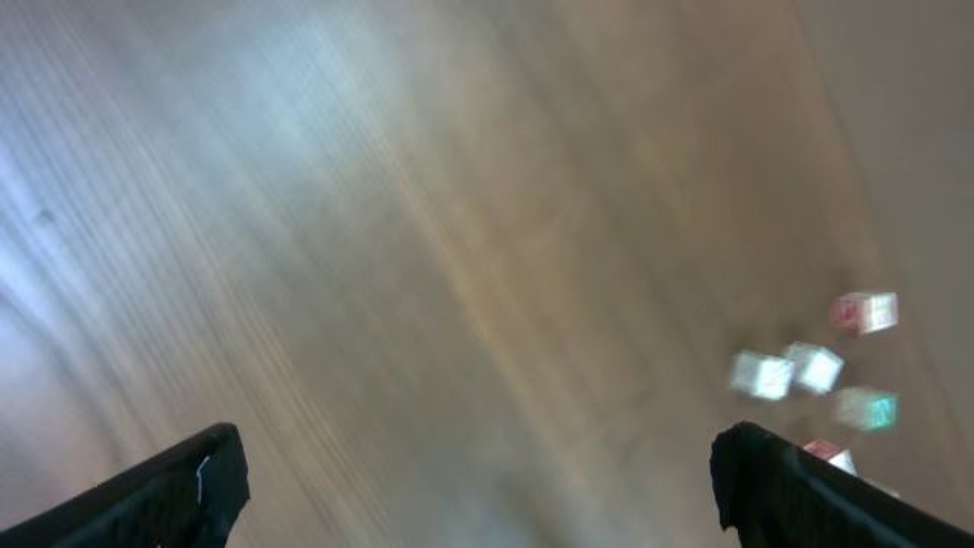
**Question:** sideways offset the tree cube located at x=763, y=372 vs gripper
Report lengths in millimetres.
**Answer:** That's 226 millimetres right.

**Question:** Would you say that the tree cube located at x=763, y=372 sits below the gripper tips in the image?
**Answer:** No.

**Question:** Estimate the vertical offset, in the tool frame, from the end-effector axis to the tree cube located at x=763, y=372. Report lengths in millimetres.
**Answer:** It's 178 millimetres down.

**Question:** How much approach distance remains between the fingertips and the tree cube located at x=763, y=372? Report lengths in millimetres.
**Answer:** Roughly 259 millimetres.

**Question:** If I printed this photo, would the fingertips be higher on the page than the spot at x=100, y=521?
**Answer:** Yes.

